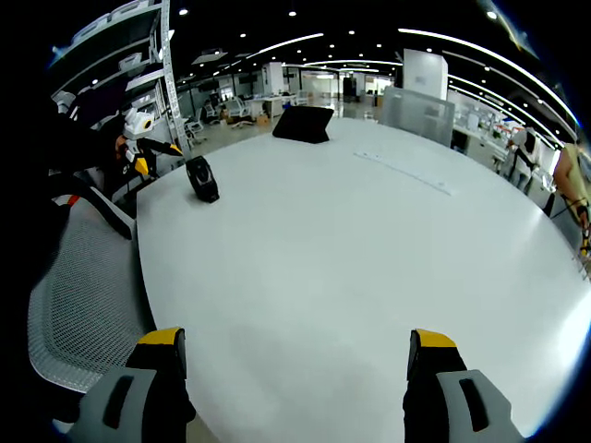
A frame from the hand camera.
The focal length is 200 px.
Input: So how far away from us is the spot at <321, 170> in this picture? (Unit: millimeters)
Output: 429mm.
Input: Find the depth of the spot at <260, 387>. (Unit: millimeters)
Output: 140mm.
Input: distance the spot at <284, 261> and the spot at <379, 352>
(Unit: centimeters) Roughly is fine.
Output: 16cm.
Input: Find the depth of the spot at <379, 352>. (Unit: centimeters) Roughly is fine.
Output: 16cm.
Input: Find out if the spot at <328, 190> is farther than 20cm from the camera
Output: Yes.
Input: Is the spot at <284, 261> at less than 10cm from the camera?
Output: No.
